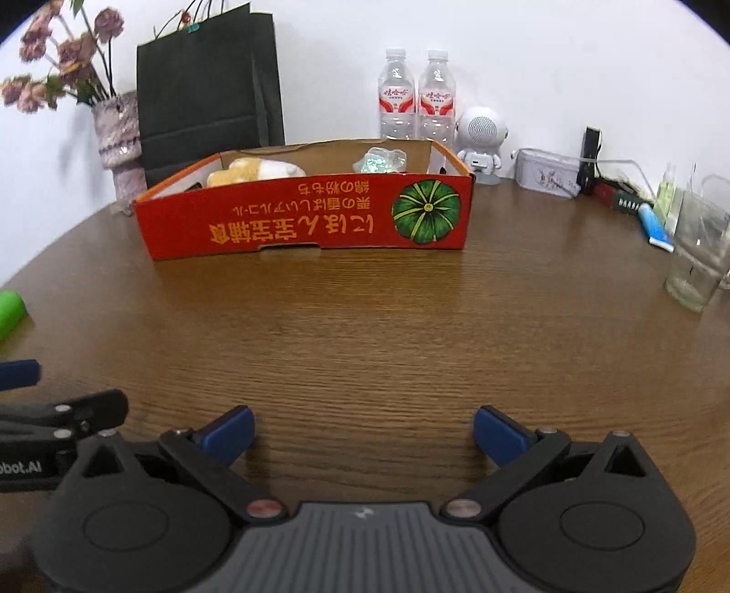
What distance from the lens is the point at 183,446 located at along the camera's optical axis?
0.07 m

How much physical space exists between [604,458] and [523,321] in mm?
162

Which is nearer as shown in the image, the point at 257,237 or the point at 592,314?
the point at 592,314

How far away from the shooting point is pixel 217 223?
0.28 meters

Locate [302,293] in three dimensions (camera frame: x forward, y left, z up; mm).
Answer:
(246, 48, 25)

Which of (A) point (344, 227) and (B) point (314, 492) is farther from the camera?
(A) point (344, 227)

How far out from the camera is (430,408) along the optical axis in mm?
163

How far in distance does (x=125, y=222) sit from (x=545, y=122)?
29.89 inches

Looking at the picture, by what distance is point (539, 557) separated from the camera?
0.129ft

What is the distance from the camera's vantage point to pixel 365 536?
0.05 meters

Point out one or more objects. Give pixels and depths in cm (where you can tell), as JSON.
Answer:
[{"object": "white robot speaker", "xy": [482, 139], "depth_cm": 45.9}, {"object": "tin", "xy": [545, 174], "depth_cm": 46.8}, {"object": "glass", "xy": [696, 256]}]

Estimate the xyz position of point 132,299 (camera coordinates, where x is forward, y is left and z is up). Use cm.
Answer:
(25.1, 21.1, 2.5)

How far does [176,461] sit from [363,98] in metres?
0.61

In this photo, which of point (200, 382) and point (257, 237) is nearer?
point (200, 382)

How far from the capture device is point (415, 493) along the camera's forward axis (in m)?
0.13

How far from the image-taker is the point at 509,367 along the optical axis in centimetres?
18.2

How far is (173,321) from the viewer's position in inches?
8.79

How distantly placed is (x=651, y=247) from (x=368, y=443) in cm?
47.2
